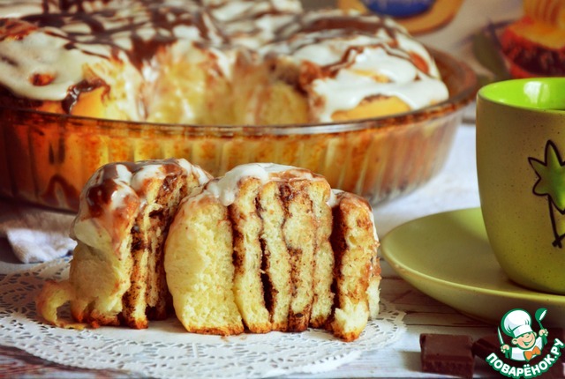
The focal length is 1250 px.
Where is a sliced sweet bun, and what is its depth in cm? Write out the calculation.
Position in the image: (220, 251)
Edge pixels: (77, 248), (376, 256)
Apparent size = √((376 - 77)² + (256 - 248)²) = 299 px
Actual size ≈ 12.0 cm
Distance = focal length · actual size / apparent size = 1250 · 12.0 / 299 = 50.2 cm
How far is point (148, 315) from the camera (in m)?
0.511
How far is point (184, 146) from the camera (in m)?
0.597
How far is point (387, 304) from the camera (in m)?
0.532
